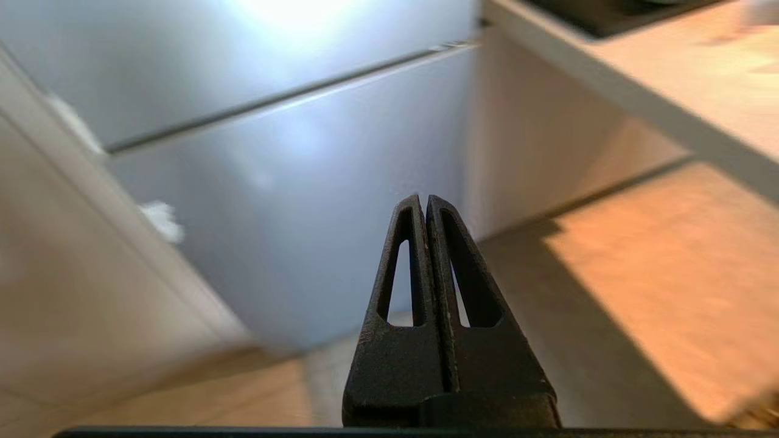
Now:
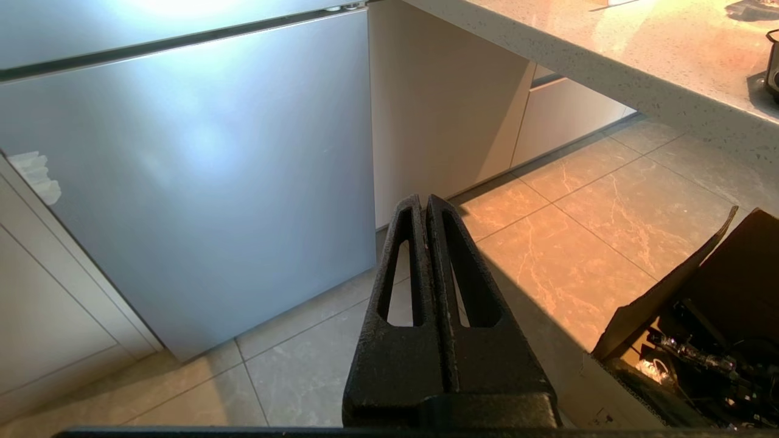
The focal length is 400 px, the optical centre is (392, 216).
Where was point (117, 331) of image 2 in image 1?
[222, 331]
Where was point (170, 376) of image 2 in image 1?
[266, 373]
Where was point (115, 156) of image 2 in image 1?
[227, 197]
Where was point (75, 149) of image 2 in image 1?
[195, 194]
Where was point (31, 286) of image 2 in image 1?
[158, 294]
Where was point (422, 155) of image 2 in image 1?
[519, 175]
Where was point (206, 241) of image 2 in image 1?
[302, 265]
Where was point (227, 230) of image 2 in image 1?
[322, 255]
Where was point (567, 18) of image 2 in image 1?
[730, 83]
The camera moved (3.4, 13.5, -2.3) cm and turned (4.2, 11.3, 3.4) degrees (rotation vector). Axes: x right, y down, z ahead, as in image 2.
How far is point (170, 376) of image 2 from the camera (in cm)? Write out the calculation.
In image 1: (266, 373)
Lens distortion: small
Corrected for the turn = (266, 373) rotated by (-4.2, -11.3, -3.4) degrees = (178, 434)
Parallax in y = 434 - 376 = 58 px
Pixels from centre = 434 - 216 = 218 px
Depth = (focal length × move down - pixels from centre × move ahead) / parallax = (400 × 13.5 - 218 × (-2.3)) / 58 = (5400 - (-501.4)) / 58 = 5901.4 / 58 = 101.7 cm
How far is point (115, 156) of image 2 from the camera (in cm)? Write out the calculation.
In image 1: (227, 197)
Lens distortion: small
Corrected for the turn = (227, 197) rotated by (-4.2, -11.3, -3.4) degrees = (125, 239)
Parallax in y = 239 - 156 = 83 px
Pixels from centre = 239 - 216 = 23 px
Depth = (focal length × move down - pixels from centre × move ahead) / parallax = (400 × 13.5 - 23 × (-2.3)) / 83 = (5400 - (-52.9)) / 83 = 5452.9 / 83 = 65.7 cm
